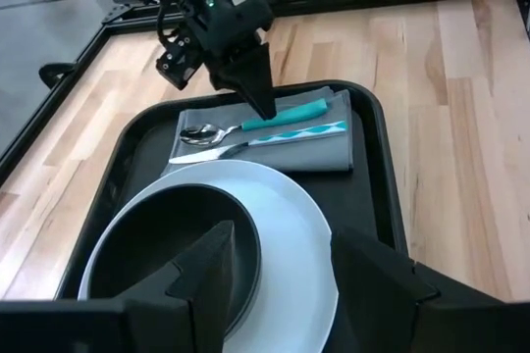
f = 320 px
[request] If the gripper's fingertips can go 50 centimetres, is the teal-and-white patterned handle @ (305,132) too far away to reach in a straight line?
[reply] No.
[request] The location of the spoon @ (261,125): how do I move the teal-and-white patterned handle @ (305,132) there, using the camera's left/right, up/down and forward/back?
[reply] 5.2 centimetres left, 1.4 centimetres up and 2.8 centimetres forward.
